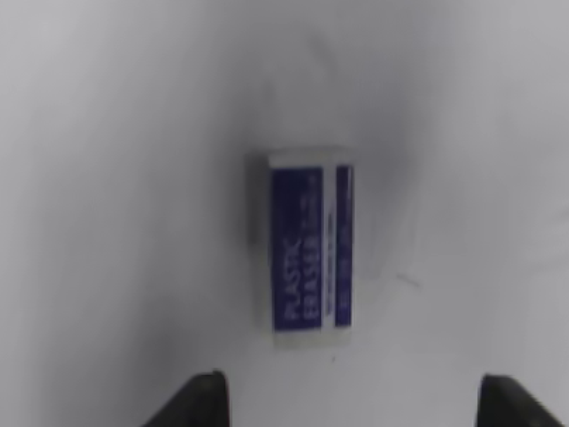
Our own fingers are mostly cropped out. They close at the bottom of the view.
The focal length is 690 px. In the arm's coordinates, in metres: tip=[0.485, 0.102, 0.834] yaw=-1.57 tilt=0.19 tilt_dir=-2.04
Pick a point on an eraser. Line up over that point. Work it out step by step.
Eraser: at (306, 243)
Spot straight below the gripper: (312, 280)
Gap right in the picture ≈ -0.001 m
Gap up in the picture ≈ 0.010 m
Picture right, in the arm's axes = (cos(yaw), sin(yaw)) = (cos(-1.57), sin(-1.57)) = (0.001, -1.000)
Picture up, in the arm's axes = (-sin(yaw), cos(yaw)) = (1.000, 0.001)
Move = gap right × picture right + gap up × picture up = -0.001 × (0.001, -1.000) + 0.010 × (1.000, 0.001) = (0.010, 0.001) m
Target = tip + move = (0.485, 0.102) + (0.010, 0.001) = (0.495, 0.103) m
Length of the move = √(0.010² + 0.001²) = 0.010 m
Lined up to begin with (within 0.02 m)? 0.010 < 0.02, so yes
